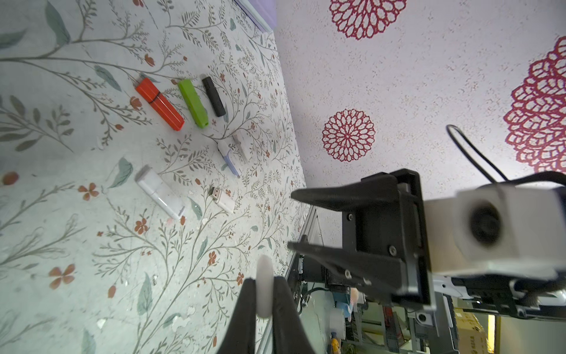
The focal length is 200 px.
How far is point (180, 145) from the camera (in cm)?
22.6
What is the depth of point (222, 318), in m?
0.25
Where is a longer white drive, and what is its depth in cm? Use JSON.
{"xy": [159, 191], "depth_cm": 18.7}
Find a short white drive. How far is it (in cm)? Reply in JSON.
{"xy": [222, 201], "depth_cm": 27.1}
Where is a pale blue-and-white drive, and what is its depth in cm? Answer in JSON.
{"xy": [228, 158], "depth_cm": 29.0}
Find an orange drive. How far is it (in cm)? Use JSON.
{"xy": [160, 103], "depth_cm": 20.1}
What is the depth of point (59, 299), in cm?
12.6
